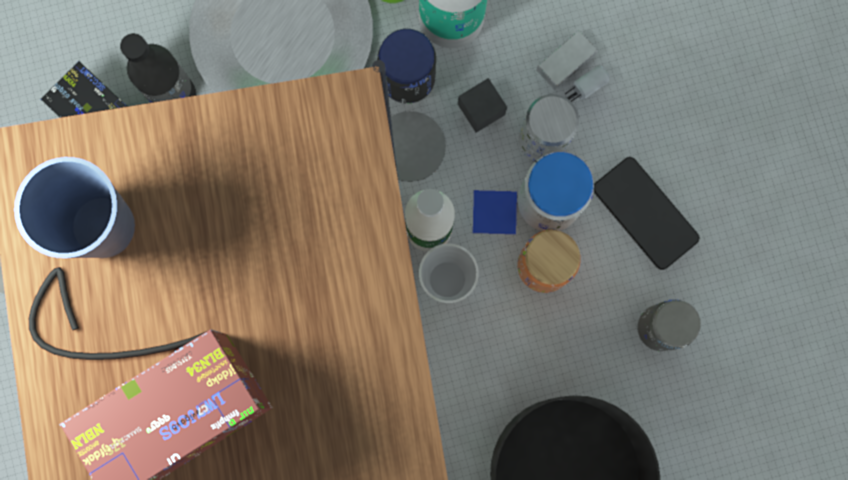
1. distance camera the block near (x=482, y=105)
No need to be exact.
Depth: 1.6m.
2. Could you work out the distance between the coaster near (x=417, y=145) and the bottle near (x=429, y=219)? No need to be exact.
It's about 0.2m.
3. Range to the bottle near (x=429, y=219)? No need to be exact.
It's 1.4m away.
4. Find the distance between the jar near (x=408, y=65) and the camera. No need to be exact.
Depth: 1.5m.
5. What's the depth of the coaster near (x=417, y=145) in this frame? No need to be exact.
Close to 1.6m.
